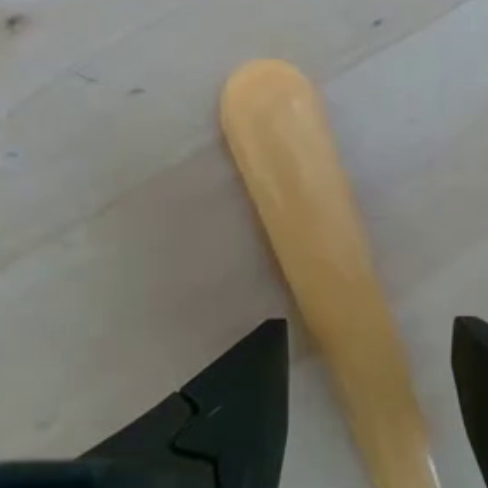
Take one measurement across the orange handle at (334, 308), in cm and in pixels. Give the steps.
Real span ~ 1.7 cm
Opposite edges: (302, 319), (381, 293)
Span in pixels = sqrt((381 - 302)**2 + (319 - 293)**2) = 83 px
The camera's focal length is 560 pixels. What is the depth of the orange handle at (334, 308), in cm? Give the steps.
Depth = focal length * real span / span in pixels = 560 * 1.7 / 83 = 11.5 cm
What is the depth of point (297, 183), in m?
0.109
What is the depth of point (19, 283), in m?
0.101
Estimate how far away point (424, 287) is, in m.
0.121
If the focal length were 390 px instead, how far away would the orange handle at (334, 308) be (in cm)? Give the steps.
Depth = focal length * real span / span in pixels = 390 * 1.7 / 83 = 8.0 cm
